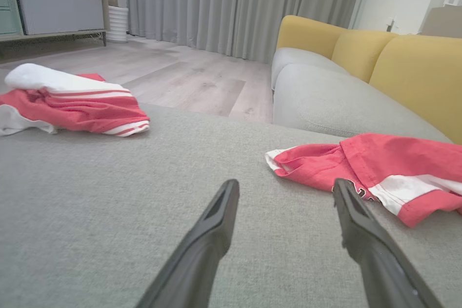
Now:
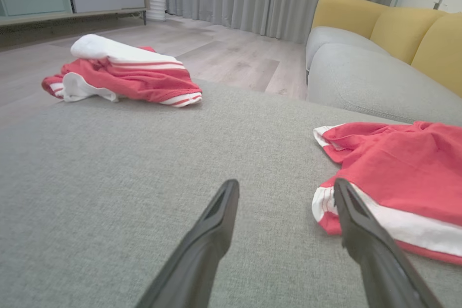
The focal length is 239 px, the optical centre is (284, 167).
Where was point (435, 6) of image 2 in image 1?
[388, 28]
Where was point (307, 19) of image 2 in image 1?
[271, 40]
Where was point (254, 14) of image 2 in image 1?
[219, 36]
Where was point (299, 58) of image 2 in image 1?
[266, 78]
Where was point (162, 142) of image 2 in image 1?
[100, 176]
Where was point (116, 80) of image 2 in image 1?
[54, 111]
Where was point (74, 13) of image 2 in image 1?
[26, 35]
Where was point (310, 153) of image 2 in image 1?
[261, 178]
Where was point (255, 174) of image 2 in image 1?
[200, 206]
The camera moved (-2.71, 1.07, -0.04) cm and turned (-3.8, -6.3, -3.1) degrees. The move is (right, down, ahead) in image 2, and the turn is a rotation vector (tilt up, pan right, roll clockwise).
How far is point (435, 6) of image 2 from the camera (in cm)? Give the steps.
Same point in image 1: (388, 28)
Lens distortion: too large to triangulate
Depth ≈ 195.8 cm
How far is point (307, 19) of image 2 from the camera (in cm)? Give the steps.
Same point in image 1: (271, 40)
Lens distortion: small
With the camera's turn undone = (271, 40) rotated by (3.8, 6.3, 3.1) degrees = (305, 19)
Shift in x = 305 - 307 = -2 px, too small to triangulate
Depth ≈ 330.2 cm
